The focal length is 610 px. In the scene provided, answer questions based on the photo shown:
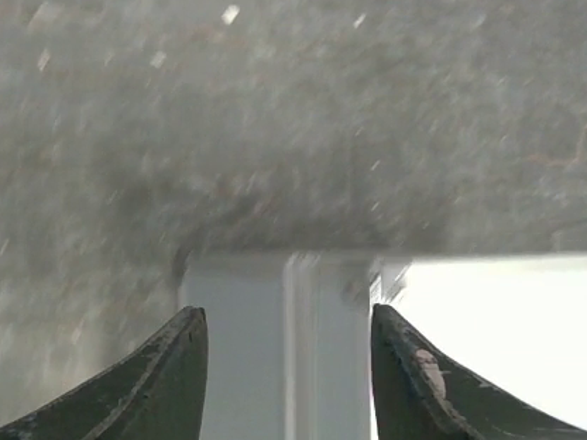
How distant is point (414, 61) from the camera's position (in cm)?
44.0

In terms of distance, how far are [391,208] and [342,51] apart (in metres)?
0.110

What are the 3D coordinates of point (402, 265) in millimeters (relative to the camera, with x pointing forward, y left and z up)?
(209, -38, -16)

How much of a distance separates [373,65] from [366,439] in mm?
281

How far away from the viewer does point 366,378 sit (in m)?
0.203

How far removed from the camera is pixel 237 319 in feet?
0.898

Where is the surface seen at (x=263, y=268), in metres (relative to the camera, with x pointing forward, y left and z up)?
(0.262, 0.013, -0.021)

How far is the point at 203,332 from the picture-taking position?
0.448ft

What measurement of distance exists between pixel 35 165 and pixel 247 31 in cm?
14.6

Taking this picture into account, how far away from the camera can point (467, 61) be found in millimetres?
474

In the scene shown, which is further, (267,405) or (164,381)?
(267,405)

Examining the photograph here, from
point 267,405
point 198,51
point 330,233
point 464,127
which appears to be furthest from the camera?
point 464,127

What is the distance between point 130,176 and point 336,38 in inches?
6.65

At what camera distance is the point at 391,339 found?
11.7 centimetres

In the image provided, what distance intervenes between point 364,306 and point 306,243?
0.178 m

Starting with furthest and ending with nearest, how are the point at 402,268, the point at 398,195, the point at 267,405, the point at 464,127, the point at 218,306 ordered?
the point at 464,127 → the point at 398,195 → the point at 218,306 → the point at 267,405 → the point at 402,268

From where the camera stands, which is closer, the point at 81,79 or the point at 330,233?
the point at 81,79

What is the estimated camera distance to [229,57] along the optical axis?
35.6cm

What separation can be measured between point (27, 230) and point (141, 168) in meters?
0.066

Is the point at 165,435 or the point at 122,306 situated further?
the point at 122,306

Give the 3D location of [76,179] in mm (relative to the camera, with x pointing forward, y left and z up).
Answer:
(305, 108, 20)

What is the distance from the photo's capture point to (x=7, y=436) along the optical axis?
73 mm

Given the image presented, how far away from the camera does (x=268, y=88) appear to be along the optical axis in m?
0.371
